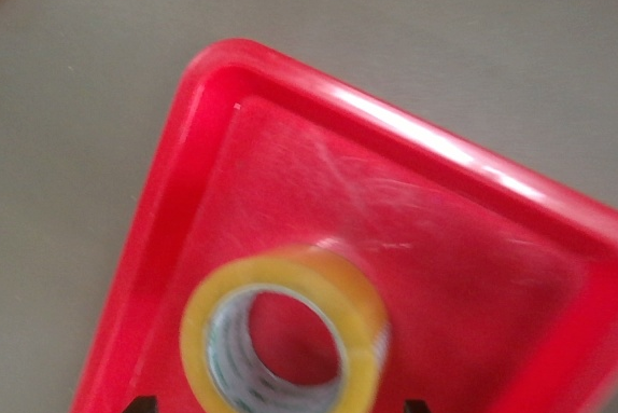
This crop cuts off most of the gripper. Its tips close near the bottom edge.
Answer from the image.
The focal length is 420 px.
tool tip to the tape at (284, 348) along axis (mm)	106
